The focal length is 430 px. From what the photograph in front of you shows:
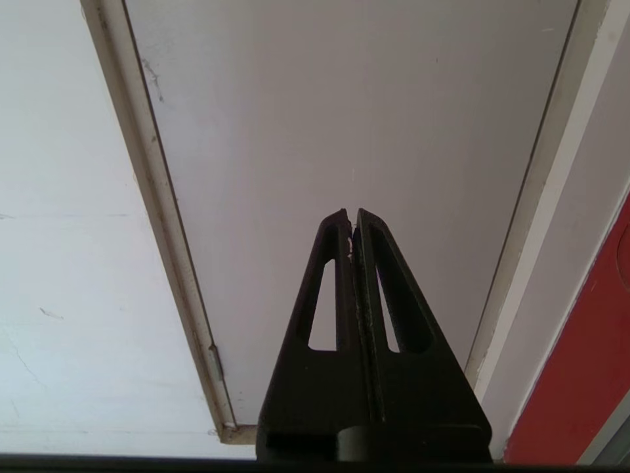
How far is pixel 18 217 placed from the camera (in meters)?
0.60

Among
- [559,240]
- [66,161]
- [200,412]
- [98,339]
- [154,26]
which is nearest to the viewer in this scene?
[154,26]

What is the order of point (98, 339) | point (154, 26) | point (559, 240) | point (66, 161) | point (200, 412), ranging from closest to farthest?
point (154, 26)
point (66, 161)
point (559, 240)
point (98, 339)
point (200, 412)

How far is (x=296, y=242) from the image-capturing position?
66.1 centimetres

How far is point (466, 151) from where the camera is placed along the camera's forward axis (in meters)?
0.57

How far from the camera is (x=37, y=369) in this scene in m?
0.82

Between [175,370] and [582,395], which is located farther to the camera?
[175,370]

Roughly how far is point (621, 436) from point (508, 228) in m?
0.33

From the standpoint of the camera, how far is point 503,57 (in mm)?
502

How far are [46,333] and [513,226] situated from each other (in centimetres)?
80.2

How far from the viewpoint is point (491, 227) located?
64.7 centimetres

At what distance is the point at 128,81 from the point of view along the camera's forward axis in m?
0.51

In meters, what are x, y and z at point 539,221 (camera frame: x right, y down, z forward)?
(0.322, -0.022, 0.622)

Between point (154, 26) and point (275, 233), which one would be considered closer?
point (154, 26)

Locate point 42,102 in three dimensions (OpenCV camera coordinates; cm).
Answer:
(-32.1, -15.8, 50.2)

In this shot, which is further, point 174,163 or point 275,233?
point 275,233

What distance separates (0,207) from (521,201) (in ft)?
2.41

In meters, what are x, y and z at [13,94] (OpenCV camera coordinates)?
(-0.352, -0.166, 0.497)

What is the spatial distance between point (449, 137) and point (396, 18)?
163 mm

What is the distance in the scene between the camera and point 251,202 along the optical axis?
2.027ft

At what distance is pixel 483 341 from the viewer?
802mm

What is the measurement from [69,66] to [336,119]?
1.018ft

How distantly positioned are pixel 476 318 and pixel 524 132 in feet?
1.16
